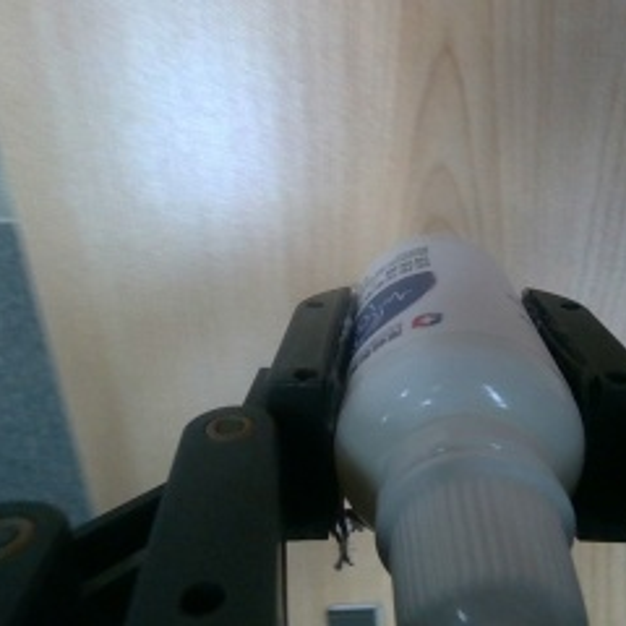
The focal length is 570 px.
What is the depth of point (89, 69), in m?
0.15
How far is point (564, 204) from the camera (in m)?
0.16
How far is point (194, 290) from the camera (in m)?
0.17
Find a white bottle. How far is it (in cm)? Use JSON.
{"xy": [460, 436], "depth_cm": 6.5}
